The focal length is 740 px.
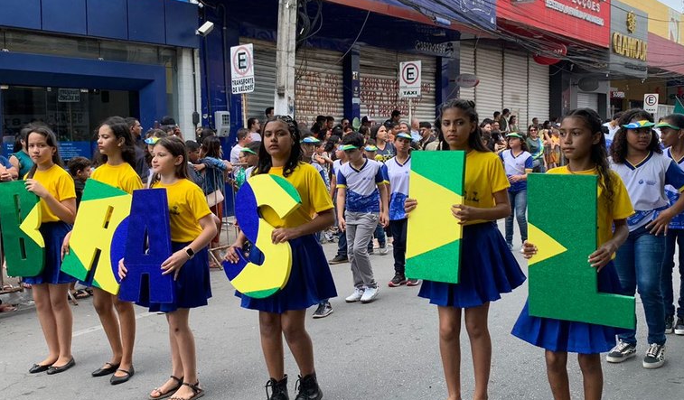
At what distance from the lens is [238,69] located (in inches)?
509

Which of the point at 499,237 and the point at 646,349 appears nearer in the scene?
the point at 499,237

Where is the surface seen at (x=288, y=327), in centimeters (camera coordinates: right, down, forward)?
(-32, 76, 437)

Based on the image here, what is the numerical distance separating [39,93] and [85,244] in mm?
9321

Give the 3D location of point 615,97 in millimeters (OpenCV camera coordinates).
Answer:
(13764, -5173, 37302)

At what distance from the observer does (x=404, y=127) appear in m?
15.4

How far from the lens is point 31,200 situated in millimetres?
6413

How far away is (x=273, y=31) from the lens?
53.6 feet

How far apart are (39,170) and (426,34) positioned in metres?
15.8

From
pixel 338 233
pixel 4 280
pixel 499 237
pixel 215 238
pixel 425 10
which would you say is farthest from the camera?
pixel 425 10

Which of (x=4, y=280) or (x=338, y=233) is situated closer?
(x=4, y=280)

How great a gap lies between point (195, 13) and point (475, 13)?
29.3 ft

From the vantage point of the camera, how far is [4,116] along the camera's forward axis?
41.8 feet

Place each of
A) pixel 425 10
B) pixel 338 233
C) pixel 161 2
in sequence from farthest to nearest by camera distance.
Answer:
pixel 425 10, pixel 161 2, pixel 338 233

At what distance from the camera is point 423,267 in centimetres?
414

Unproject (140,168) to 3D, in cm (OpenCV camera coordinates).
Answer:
(-234, -37, 859)

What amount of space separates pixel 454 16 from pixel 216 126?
7.73 metres

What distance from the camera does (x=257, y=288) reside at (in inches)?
167

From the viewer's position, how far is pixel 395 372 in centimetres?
521

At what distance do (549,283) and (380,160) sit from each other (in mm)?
8115

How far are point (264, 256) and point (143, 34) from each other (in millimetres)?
10824

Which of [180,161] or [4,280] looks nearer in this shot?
[180,161]

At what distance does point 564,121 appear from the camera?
3.81 m
